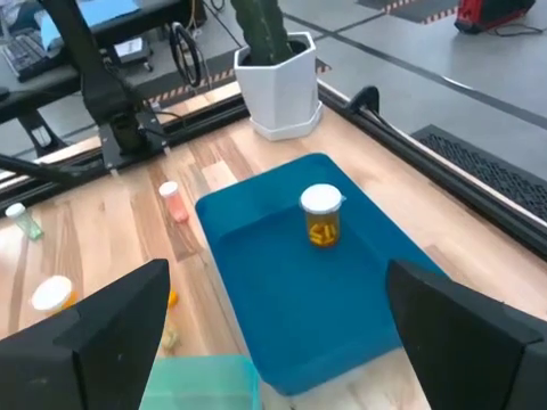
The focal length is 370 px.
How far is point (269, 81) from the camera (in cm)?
59.3
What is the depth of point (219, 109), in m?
0.795
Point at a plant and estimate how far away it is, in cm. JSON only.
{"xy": [259, 30], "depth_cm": 57.9}
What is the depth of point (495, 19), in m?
3.089
